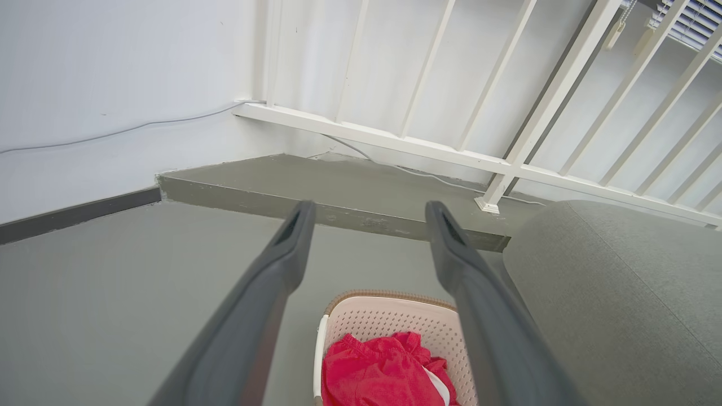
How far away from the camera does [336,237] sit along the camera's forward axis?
76.7 cm

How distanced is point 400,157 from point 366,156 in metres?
0.128

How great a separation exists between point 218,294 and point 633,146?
1254 millimetres

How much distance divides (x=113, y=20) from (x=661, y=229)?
3.615 ft

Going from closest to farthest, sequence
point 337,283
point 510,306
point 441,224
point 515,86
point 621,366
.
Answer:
point 510,306 < point 441,224 < point 621,366 < point 337,283 < point 515,86

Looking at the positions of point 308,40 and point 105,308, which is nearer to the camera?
point 105,308

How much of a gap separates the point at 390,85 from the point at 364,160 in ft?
0.911

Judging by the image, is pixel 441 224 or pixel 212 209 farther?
pixel 212 209

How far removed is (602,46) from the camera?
792 mm

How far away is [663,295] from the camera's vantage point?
15.33 inches

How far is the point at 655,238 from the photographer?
48.1 cm

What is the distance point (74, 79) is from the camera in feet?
1.530

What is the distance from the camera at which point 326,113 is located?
0.947 meters

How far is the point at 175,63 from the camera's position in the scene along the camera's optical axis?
22.31 inches

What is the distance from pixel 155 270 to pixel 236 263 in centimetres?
15.6

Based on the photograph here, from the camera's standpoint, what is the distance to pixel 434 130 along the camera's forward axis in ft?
3.366

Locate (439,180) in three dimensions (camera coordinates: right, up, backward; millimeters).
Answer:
(300, 52, -1043)

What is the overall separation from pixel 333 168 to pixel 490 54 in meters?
0.633

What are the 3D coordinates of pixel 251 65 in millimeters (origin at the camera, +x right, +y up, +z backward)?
(-271, 324, -685)

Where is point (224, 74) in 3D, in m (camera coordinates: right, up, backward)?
(-0.324, 0.288, -0.652)

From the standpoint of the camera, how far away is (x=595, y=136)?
82.3 centimetres

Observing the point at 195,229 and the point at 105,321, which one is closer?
the point at 105,321

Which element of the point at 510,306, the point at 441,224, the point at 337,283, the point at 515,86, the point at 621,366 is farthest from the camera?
the point at 515,86
